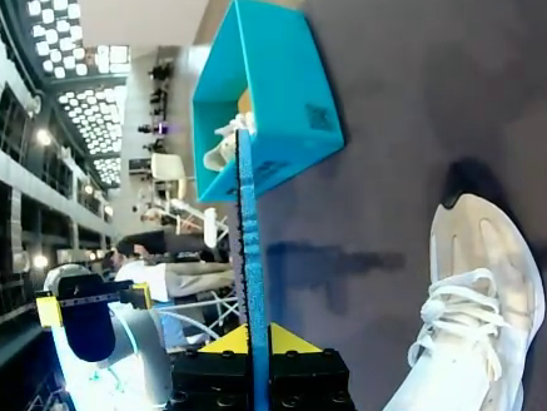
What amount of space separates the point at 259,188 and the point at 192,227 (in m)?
4.50

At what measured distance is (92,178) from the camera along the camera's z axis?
664.3 centimetres

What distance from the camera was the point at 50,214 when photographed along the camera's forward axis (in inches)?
216.00

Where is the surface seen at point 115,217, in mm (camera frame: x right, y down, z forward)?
(-4586, 269, 6699)

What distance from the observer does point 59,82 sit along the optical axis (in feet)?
16.56

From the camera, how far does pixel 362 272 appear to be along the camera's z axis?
0.35 metres

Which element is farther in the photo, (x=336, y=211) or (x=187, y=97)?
(x=187, y=97)

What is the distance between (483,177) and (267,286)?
1.783ft

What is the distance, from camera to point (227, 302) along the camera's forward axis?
8.388 feet

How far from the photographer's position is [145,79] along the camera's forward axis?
6.30 meters

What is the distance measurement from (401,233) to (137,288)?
334mm

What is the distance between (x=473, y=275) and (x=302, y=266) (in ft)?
1.21

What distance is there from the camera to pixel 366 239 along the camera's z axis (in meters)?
0.34

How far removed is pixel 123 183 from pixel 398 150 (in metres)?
8.05

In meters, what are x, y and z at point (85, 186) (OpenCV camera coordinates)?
(-5.661, -0.715, 6.515)

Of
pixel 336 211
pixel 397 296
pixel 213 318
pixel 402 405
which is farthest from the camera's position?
pixel 213 318

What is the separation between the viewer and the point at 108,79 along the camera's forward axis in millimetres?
5816

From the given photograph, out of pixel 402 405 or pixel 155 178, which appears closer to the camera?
pixel 402 405

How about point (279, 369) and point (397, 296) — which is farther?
point (397, 296)

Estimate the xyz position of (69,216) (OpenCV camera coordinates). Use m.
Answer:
(-5.965, 0.176, 6.038)

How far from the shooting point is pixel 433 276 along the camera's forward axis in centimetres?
18.9

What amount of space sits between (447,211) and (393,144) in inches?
5.39

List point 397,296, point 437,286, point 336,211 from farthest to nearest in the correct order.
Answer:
point 336,211
point 397,296
point 437,286
